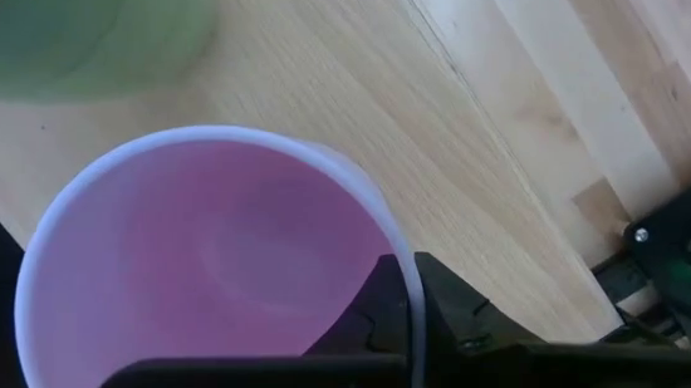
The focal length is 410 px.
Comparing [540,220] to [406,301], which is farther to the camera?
[540,220]

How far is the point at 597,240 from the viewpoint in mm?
310

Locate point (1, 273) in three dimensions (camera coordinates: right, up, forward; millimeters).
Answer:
(-276, -64, 333)

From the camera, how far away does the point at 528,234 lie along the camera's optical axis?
313 mm

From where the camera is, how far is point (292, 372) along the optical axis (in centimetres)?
3.5

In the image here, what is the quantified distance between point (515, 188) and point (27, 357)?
29.9 cm

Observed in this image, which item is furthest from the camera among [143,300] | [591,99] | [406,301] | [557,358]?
[591,99]

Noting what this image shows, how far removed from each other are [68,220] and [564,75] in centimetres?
31.5

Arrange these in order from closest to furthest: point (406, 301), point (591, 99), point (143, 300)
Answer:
point (406, 301) < point (143, 300) < point (591, 99)

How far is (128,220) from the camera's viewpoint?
11.8cm

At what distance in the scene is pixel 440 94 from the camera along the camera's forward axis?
0.990 feet

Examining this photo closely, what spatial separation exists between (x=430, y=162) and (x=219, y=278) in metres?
0.199

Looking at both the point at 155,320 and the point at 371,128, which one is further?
the point at 371,128

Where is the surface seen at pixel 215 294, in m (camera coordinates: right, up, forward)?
(-0.048, -0.037, 0.152)

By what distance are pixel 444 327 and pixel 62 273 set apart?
0.094 metres

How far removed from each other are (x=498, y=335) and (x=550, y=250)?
288mm

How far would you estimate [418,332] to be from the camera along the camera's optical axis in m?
0.081

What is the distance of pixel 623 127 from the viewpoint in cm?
29.8

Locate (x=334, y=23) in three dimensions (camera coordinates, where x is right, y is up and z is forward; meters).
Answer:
(-0.008, 0.125, 0.299)

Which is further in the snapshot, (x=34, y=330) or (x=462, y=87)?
(x=462, y=87)

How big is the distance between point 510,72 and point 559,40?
0.041 meters

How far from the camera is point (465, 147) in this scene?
12.05 inches

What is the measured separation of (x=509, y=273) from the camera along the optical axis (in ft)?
1.042
